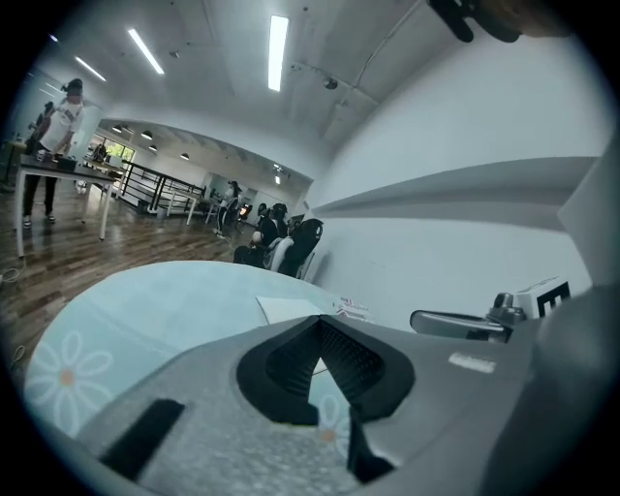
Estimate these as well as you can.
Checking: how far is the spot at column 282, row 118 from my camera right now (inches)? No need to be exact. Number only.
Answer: 99
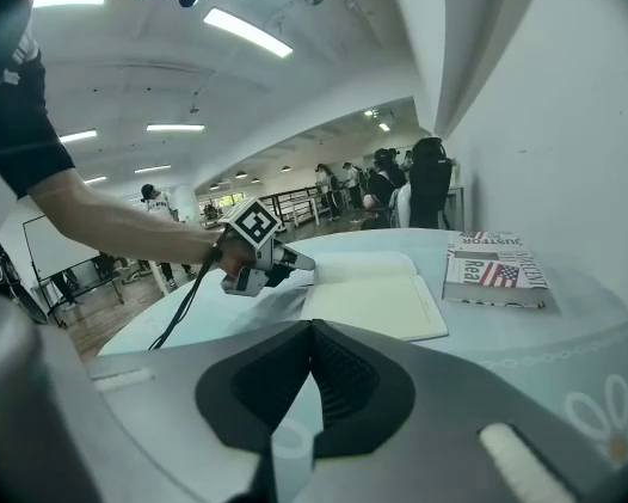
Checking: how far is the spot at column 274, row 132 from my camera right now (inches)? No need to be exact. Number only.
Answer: 131
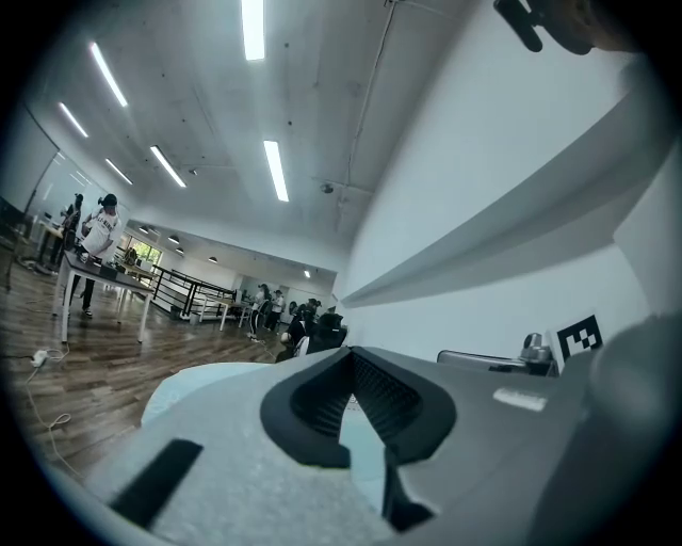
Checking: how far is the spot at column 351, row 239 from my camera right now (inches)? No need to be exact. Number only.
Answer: 150
